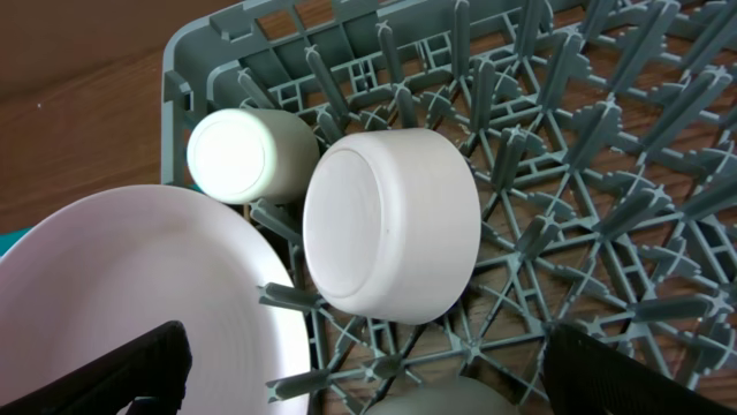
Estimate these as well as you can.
> Along the gripper's pointing direction, how far is the fingertip plane from the cup at 393,220 (cm)? No need to be exact.
9 cm
> In this picture, the cup at 393,220 is left of the gripper or right?
Right
